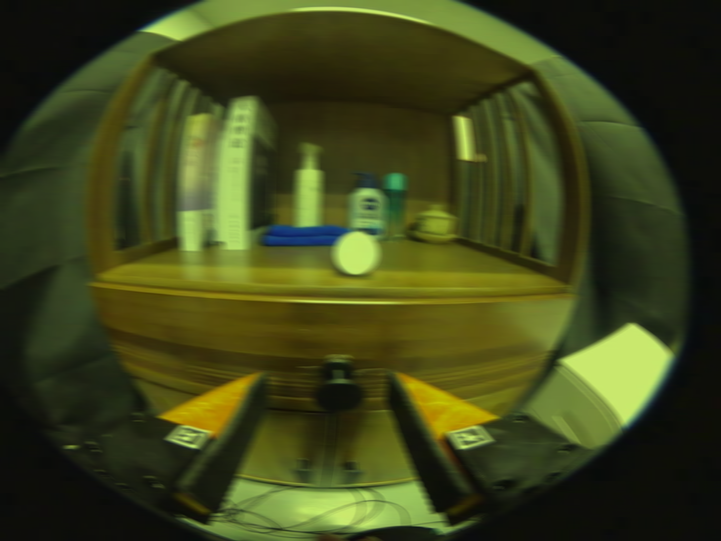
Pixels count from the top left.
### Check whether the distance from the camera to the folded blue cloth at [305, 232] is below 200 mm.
No.

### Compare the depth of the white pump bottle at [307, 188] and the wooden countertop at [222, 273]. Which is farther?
white pump bottle

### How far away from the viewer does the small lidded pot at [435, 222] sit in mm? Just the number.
437

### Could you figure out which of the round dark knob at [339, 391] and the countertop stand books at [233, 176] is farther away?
countertop stand books

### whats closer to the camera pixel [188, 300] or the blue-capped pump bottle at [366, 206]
pixel [188, 300]

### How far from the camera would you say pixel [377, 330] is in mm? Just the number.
187

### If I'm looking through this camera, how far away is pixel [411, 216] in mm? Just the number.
523

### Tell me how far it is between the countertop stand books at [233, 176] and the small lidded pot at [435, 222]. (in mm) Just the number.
350

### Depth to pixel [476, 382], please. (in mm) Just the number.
223

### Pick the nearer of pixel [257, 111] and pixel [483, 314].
pixel [483, 314]

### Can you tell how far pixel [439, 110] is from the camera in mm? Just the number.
437

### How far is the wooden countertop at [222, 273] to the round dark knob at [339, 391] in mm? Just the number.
150

